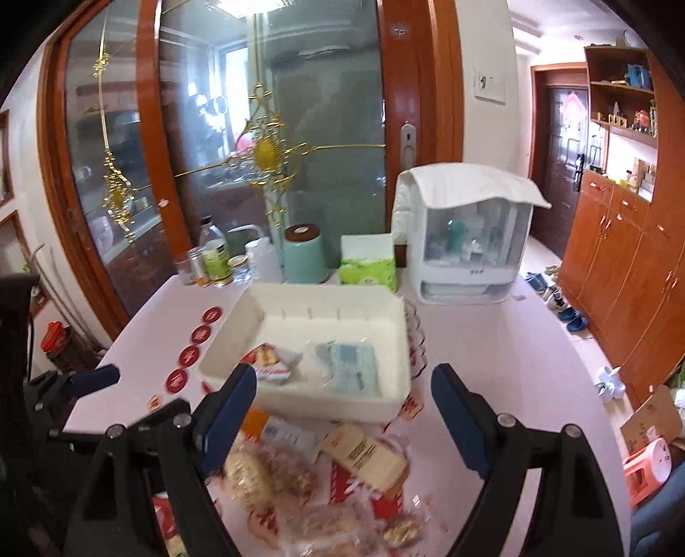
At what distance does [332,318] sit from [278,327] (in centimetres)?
11.6

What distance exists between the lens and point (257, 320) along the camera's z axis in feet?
1.783

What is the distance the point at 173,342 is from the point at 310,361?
0.341 metres

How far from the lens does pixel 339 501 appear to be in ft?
0.860

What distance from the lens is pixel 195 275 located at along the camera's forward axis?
678 millimetres

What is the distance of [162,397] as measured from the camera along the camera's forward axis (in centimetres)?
38.9

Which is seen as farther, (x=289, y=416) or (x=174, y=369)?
(x=174, y=369)

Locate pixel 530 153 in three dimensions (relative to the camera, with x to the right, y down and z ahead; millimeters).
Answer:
(2146, -1623, 2096)

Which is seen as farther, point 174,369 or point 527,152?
point 527,152

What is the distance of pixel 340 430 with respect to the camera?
33.8cm

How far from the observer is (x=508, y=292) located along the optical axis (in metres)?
0.533

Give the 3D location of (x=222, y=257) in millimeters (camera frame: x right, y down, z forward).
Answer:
(-326, -101, 650)

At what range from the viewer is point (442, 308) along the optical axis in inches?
21.93

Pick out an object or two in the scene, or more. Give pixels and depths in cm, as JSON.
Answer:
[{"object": "beige packet", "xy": [368, 453], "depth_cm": 30.7}, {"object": "white bin", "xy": [325, 398], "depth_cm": 31.2}, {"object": "red-and-white snack packet", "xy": [269, 361], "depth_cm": 40.3}, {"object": "pale blue packet", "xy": [353, 368], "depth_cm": 40.3}]

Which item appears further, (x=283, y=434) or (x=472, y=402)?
(x=283, y=434)

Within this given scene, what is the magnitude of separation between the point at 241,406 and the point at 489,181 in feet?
1.672

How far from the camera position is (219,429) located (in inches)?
2.87

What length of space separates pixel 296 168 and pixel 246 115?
0.198 metres
